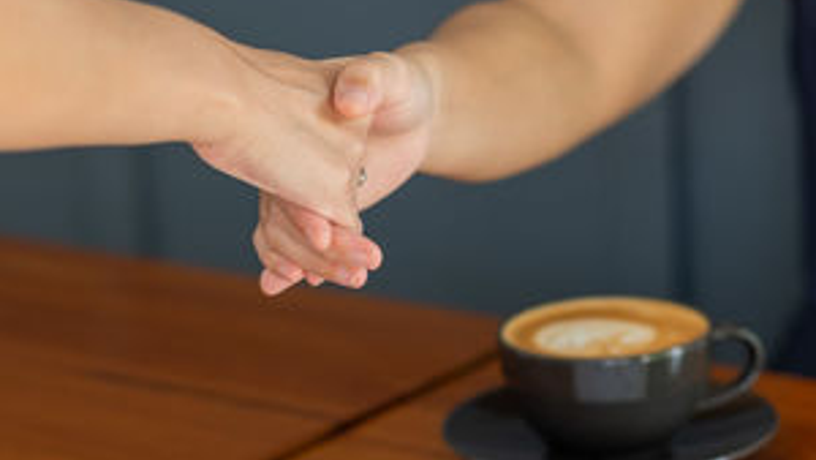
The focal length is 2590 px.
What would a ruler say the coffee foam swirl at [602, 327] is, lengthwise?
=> 0.093 m
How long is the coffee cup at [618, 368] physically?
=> 0.113 m
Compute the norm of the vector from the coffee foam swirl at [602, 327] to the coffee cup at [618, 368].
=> 0.061 m
